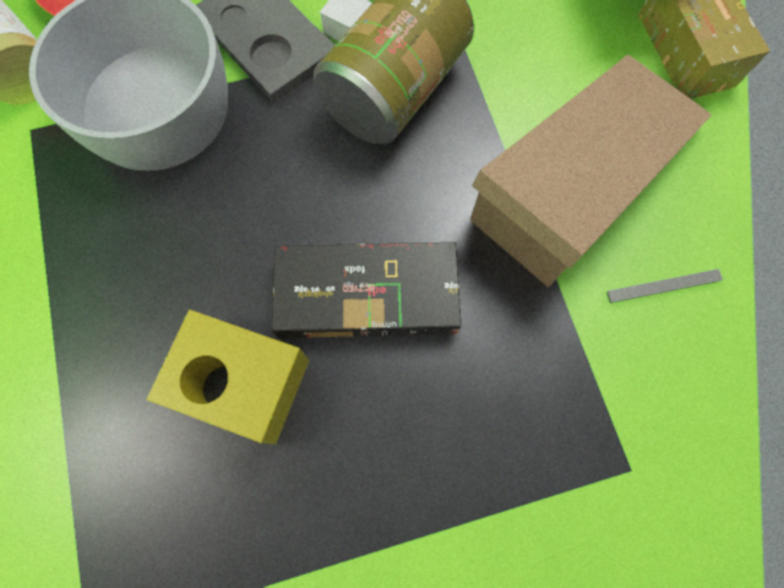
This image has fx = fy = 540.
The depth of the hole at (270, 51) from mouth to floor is 8 millimetres.
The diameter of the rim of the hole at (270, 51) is 34 millimetres.
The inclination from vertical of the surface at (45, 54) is 1 deg.
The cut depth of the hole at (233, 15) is 3 millimetres.
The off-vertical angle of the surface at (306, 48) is 90 deg.
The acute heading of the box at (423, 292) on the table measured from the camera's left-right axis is 1 deg.
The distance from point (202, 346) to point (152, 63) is 256 millimetres.
